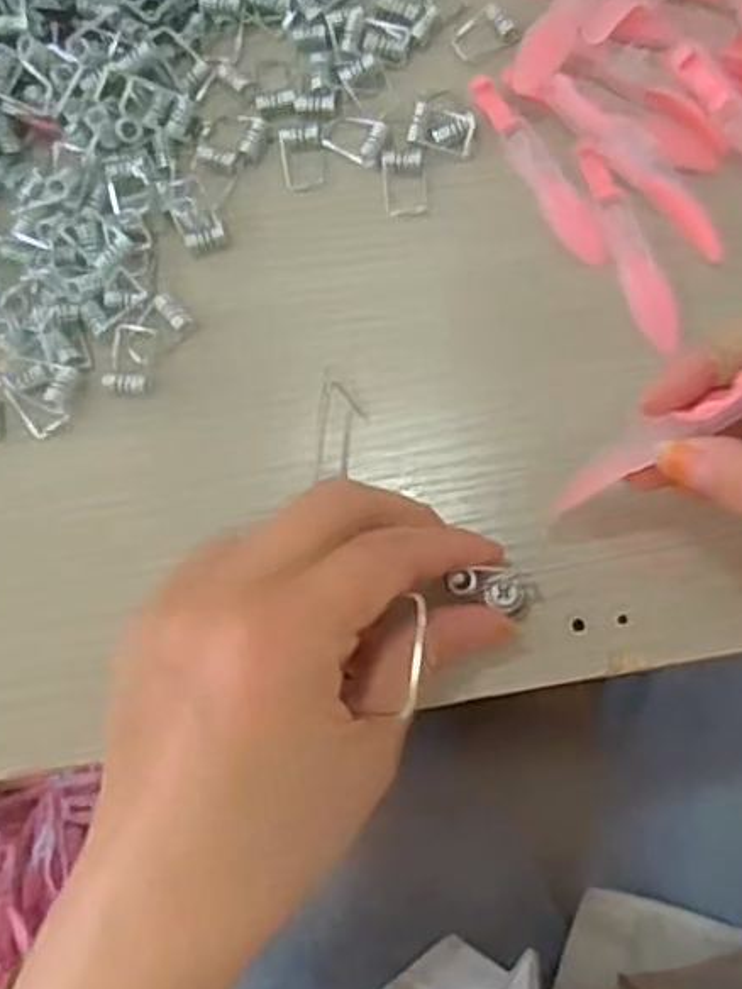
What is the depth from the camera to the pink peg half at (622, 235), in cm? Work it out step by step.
Opposite edges: (582, 143), (672, 353)
Actual size across the view ≈ 7.4 cm
Apparent size = √((672 − 582)² + (353 − 143)²) = 228 px
Focal length ≈ 970 px
Depth = focal length × actual size / apparent size = 970 × 7.4 / 228 = 31.5 cm
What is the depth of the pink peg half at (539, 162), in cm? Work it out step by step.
Opposite edges: (477, 76), (602, 265)
Actual size across the view ≈ 7.6 cm
Apparent size = √((602 − 477)² + (265 − 76)²) = 227 px
Depth = focal length × actual size / apparent size = 970 × 7.6 / 227 = 32.5 cm
